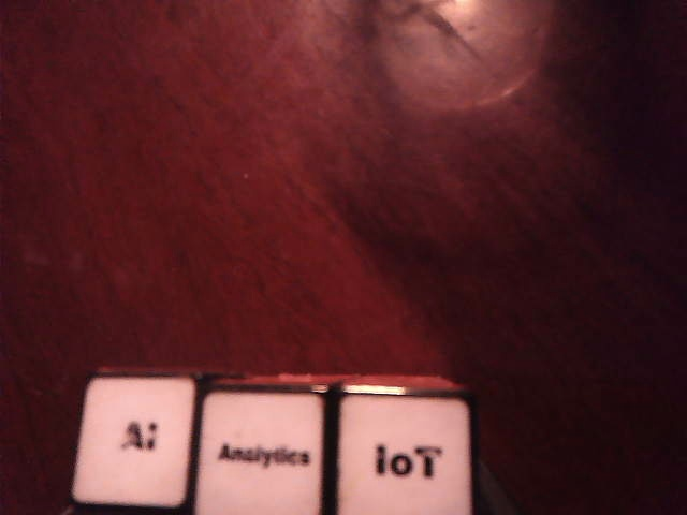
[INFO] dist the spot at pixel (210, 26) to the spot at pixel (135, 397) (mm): 129
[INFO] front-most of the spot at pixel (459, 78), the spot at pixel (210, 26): spot at pixel (459, 78)
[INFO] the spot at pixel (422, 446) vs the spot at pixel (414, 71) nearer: spot at pixel (422, 446)
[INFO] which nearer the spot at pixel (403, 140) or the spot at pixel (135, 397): spot at pixel (135, 397)
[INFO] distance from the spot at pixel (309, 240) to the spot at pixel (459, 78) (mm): 62
